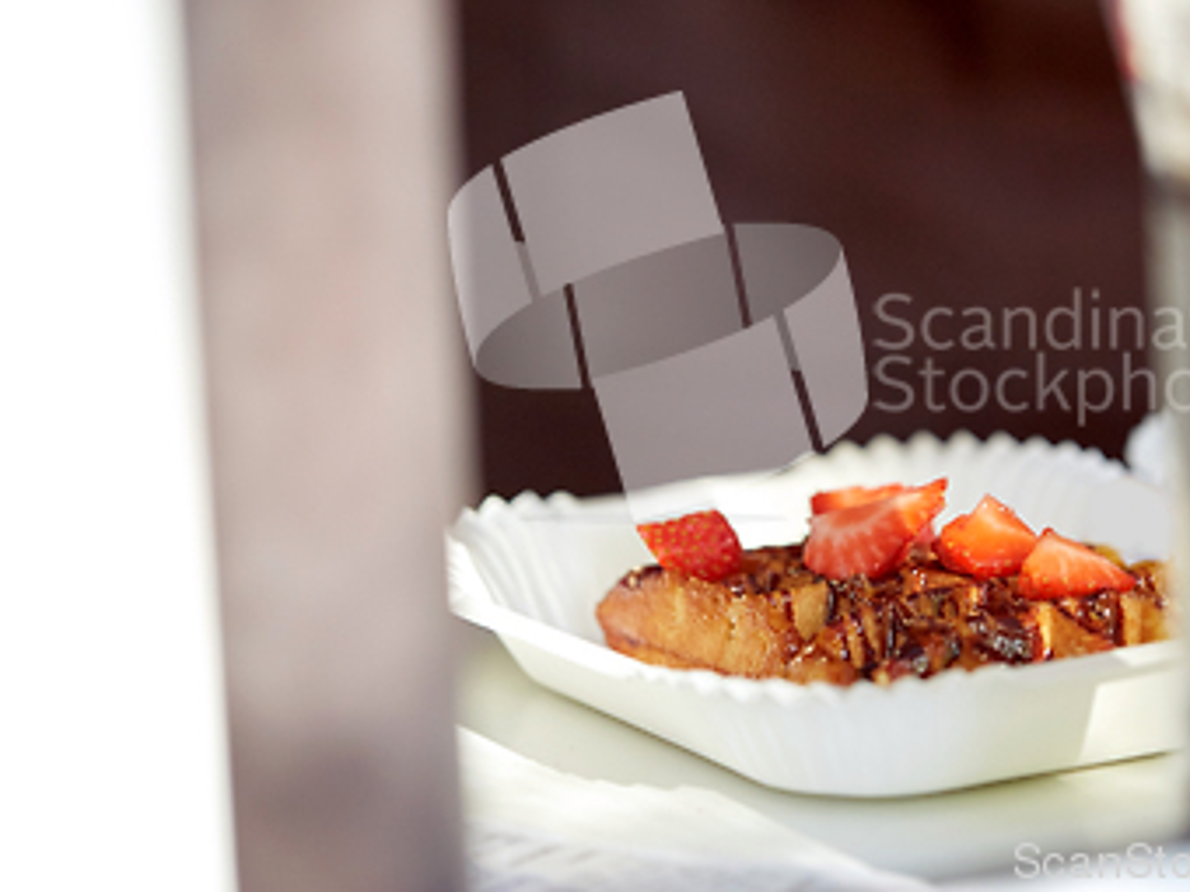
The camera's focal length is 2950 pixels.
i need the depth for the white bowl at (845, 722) about 60.5 centimetres
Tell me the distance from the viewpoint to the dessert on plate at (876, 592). about 70.6 centimetres
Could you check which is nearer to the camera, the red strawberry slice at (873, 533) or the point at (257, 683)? the point at (257, 683)
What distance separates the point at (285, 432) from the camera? about 45.9 centimetres
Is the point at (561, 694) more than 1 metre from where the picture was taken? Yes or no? no
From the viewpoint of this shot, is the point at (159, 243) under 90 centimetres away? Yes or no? yes
